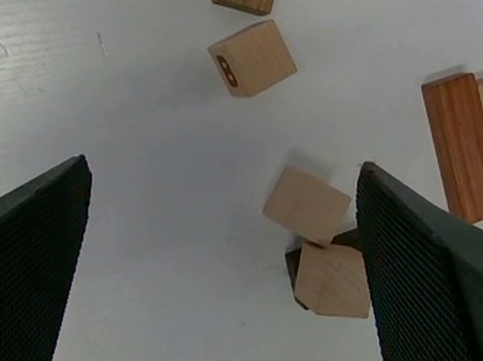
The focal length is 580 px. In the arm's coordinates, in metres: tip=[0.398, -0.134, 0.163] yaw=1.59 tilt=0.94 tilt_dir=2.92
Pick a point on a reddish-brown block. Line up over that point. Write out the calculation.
Reddish-brown block: at (455, 145)
Where the gripper would land: (141, 139)
Error right in the image ≈ 0.183 m
Error up in the image ≈ -0.004 m
Image right, in the arm's axes = (cos(yaw), sin(yaw)) = (cos(1.59), sin(1.59)) = (-0.019, 1.000)
Image up, in the arm's axes = (-sin(yaw), cos(yaw)) = (-1.000, -0.019)
Move = error right · image right + error up · image up = 0.183 · (-0.019, 1.000) + (-0.004) · (-1.000, -0.019) = (0.001, 0.183) m
Goal = tip + move = (0.398, -0.134) + (0.001, 0.183) = (0.399, 0.049) m
Length of the move = √(0.001² + 0.183²) = 0.183 m
Already lined up (within 0.02 m)? 0.183 ≥ 0.02, so no
